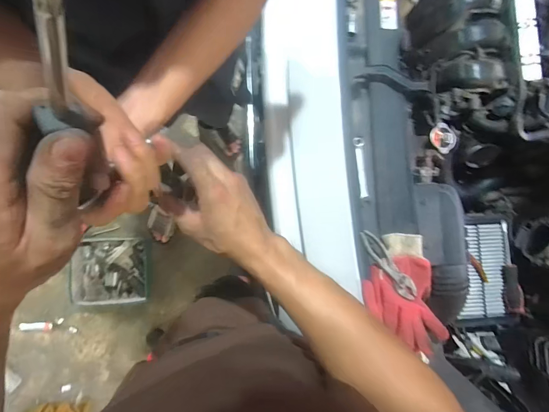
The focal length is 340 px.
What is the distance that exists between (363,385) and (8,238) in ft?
1.03

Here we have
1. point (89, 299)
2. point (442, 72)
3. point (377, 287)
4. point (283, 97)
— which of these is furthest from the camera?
point (89, 299)

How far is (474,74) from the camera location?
74.7 cm

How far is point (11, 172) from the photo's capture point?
0.16 m

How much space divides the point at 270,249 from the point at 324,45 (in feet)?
1.38

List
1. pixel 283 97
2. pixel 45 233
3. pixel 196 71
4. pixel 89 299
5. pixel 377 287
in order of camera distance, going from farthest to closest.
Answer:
1. pixel 89 299
2. pixel 283 97
3. pixel 377 287
4. pixel 196 71
5. pixel 45 233

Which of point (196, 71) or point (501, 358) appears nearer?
point (196, 71)

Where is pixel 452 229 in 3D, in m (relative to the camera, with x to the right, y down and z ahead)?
(0.327, 0.042, 0.624)

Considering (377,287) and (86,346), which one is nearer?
(377,287)

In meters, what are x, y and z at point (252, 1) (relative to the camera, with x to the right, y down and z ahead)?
(-0.024, -0.226, 0.382)

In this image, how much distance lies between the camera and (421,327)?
565mm

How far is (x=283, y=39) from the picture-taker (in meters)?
0.66

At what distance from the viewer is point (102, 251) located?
4.470ft

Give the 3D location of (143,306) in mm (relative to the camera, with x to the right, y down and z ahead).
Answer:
(-507, 388, 1345)

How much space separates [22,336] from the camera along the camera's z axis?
1.34 metres

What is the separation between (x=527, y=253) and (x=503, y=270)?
0.06 metres

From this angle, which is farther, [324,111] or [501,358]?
[501,358]

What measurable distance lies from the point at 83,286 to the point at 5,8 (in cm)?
120.1

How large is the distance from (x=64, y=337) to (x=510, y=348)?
1.47m

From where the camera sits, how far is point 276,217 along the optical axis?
657 millimetres

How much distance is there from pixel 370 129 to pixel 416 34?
0.38 m

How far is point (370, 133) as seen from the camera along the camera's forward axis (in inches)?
25.35

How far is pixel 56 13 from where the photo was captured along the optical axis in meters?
0.11
